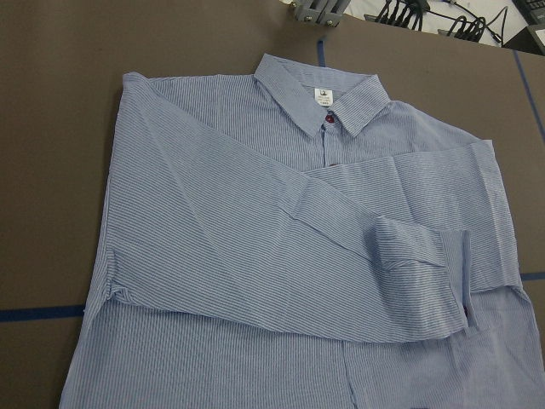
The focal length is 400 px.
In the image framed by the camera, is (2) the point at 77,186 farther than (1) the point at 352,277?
No

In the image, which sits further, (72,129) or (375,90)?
(375,90)

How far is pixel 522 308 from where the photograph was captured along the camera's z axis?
0.509 metres

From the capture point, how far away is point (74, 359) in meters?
0.328

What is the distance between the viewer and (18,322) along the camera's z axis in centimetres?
32.8

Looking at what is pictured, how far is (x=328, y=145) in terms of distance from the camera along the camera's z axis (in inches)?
19.34

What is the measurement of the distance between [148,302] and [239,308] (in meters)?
0.085

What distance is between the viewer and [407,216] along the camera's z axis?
497 mm

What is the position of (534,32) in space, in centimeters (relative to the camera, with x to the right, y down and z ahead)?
(54.6, -36.4, 82.1)

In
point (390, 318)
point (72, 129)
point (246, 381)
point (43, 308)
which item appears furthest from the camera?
point (390, 318)

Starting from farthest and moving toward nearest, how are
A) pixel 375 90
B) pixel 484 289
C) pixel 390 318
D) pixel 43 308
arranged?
pixel 375 90
pixel 484 289
pixel 390 318
pixel 43 308

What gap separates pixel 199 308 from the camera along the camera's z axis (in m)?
0.374

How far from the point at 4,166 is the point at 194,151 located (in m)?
0.177

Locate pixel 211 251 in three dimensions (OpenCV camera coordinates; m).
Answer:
(-0.061, 0.045, 0.396)

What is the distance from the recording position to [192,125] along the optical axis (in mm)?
439

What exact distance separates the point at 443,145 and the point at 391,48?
0.551 ft

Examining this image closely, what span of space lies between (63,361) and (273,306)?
0.191 metres

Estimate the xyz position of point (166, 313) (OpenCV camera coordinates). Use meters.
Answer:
(-0.098, 0.099, 0.365)

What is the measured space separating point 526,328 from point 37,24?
2.222 ft

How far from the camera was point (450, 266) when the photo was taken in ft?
1.586

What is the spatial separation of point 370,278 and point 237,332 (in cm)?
16.4

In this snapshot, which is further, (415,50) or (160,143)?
(415,50)

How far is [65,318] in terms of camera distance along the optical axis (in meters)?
0.340
